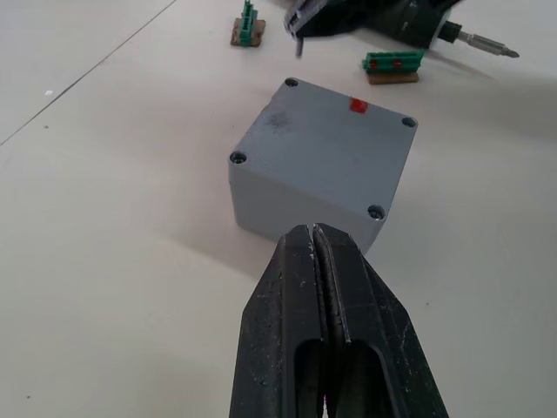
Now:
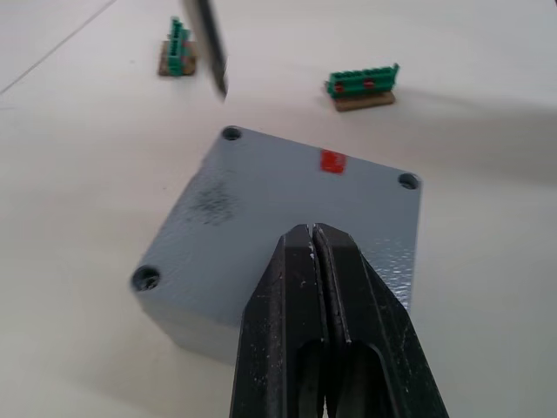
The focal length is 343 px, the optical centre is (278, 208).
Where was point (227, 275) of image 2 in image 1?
[285, 161]
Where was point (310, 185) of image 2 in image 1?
[341, 119]
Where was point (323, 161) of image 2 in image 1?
[351, 105]
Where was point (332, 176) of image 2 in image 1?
[357, 114]
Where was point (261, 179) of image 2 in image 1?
[310, 112]
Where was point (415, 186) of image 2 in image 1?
[412, 126]
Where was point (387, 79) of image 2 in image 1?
[414, 61]
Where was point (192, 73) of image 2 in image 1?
[258, 45]
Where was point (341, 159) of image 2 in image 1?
[364, 105]
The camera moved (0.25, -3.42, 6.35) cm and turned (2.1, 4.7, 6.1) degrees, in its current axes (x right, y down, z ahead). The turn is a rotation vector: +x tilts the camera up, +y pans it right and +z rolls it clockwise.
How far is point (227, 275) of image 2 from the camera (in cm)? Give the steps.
Match in image 1: (285, 161)
Lens distortion: small
With the camera's turn undone = (285, 161) rotated by (-2.1, -4.7, -6.1) degrees = (253, 175)
Shift in y = 175 - 275 = -100 px
Pixels from centre = 175 - 208 = -33 px
Depth = (focal length * move down - pixels from centre * move ahead) / shift = (343 * (-3.42) - (-33) * 6.35) / (-100) = (-1173.06 - (-209.55)) / (-100) = -963.51 / (-100) = 9.6 cm
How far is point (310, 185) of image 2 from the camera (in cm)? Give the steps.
Match in image 1: (341, 119)
Lens distortion: small
With the camera's turn undone = (341, 119) rotated by (-2.1, -4.7, -6.1) degrees = (303, 129)
Shift in y = 129 - 185 = -56 px
Pixels from centre = 129 - 208 = -79 px
Depth = (focal length * move down - pixels from centre * move ahead) / shift = (343 * (-3.42) - (-79) * 6.35) / (-56) = (-1173.06 - (-501.65)) / (-56) = -671.41 / (-56) = 12.0 cm
